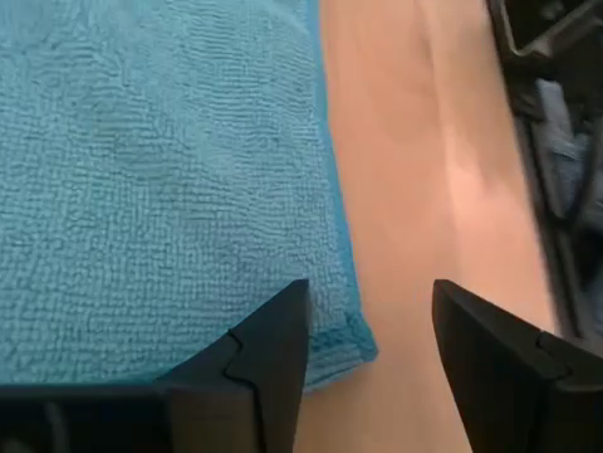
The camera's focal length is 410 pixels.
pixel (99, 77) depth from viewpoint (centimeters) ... 11.2
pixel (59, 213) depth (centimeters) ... 9.9
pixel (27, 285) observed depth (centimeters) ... 9.2
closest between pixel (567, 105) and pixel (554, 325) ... pixel (554, 325)
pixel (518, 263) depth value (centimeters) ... 15.0
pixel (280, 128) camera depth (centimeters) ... 12.8
